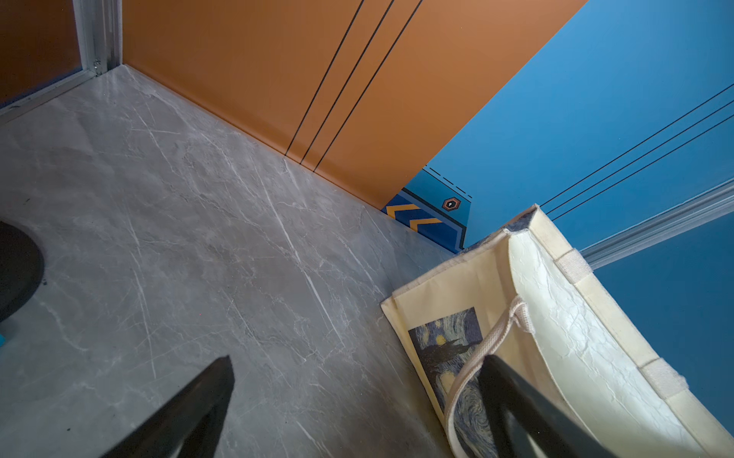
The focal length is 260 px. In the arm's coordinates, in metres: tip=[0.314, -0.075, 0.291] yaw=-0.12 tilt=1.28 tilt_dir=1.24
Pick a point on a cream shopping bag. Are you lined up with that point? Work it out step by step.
Cream shopping bag: at (518, 301)
Going straight down, the gripper lands at: (202, 438)
Gap right in the picture ≈ 0.204 m
Gap up in the picture ≈ 0.093 m
Picture right, in the arm's axes = (cos(yaw), sin(yaw)) = (cos(-0.12), sin(-0.12)) = (0.993, -0.120)
Picture up, in the arm's axes = (-sin(yaw), cos(yaw)) = (0.120, 0.993)
Move = gap right × picture right + gap up × picture up = 0.204 × (0.993, -0.120) + 0.093 × (0.120, 0.993) = (0.214, 0.068) m
New position = tip + move = (0.314, -0.075) + (0.214, 0.068) = (0.528, -0.007) m
Length of the move = √(0.214² + 0.068²) = 0.225 m
Lined up (within 0.02 m)? 0.225 ≥ 0.02, so no
